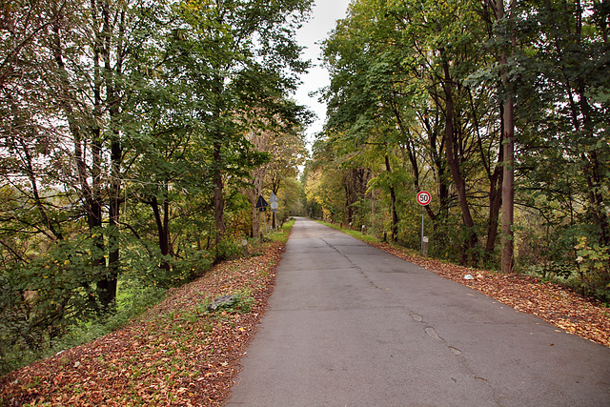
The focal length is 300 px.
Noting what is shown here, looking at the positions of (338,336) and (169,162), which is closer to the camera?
(338,336)

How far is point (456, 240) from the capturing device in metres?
13.3

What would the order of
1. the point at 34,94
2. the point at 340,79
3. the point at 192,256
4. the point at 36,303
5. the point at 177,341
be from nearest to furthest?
the point at 34,94 → the point at 177,341 → the point at 36,303 → the point at 192,256 → the point at 340,79

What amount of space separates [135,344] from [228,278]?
14.1ft

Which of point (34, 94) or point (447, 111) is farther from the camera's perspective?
point (447, 111)

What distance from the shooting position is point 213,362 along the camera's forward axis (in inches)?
153

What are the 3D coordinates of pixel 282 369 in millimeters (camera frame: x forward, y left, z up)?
(3689, 275, -2035)

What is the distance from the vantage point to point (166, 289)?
10086 millimetres

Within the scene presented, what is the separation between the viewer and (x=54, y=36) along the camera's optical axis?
4227 millimetres

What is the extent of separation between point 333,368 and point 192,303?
3983 millimetres

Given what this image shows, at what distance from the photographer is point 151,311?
22.9 ft

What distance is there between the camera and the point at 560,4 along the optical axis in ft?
23.0

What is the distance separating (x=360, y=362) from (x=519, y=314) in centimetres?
363

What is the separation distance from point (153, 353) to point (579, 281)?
28.0ft

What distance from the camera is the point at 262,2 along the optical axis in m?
11.7

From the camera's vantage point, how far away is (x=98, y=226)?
8023 mm

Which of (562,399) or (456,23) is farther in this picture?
(456,23)

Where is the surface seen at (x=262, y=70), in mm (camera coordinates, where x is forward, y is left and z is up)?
(12680, 1788, 5626)

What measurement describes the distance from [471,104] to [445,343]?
10.4 meters

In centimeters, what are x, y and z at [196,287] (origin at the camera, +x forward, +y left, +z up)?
(847, 305, -236)

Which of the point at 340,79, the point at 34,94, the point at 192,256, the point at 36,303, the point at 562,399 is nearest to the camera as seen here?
the point at 562,399

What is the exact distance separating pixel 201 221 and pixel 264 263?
163 inches

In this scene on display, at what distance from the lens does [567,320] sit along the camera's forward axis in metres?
5.07
